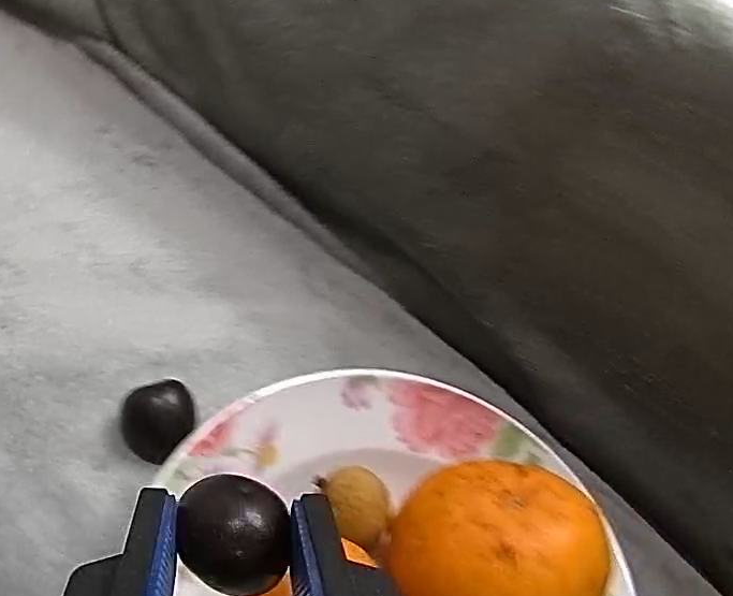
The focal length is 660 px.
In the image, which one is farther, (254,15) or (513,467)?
(254,15)

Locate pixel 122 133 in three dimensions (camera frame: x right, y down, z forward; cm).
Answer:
(-12.7, -9.0, 32.9)

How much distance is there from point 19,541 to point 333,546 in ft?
0.43

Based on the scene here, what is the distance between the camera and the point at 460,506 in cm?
18.6

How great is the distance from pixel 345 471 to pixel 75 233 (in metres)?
0.16

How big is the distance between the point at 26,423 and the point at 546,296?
21.1 cm

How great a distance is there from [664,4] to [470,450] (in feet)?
0.58

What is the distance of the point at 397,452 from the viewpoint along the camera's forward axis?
0.774 feet

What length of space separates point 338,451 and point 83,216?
0.522 ft

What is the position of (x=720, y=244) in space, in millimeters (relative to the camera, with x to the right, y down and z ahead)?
(135, -22, 223)

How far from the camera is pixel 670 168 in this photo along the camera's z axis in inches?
8.71

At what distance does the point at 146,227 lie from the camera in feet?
0.95

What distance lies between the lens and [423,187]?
28.1 cm

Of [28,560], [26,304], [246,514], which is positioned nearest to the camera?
[246,514]

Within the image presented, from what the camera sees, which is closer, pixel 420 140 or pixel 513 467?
pixel 513 467

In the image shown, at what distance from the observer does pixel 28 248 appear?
0.26 meters

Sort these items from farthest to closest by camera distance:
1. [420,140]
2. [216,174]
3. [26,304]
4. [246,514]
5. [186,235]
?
[216,174] → [186,235] → [420,140] → [26,304] → [246,514]

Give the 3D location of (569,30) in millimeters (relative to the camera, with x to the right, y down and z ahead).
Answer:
(77, -95, 218)

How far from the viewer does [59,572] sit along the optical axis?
0.17 metres

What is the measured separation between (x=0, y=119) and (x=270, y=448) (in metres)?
0.24

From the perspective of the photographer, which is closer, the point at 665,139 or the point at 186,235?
the point at 665,139

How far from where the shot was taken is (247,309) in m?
0.28

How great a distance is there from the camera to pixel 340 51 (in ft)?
0.90
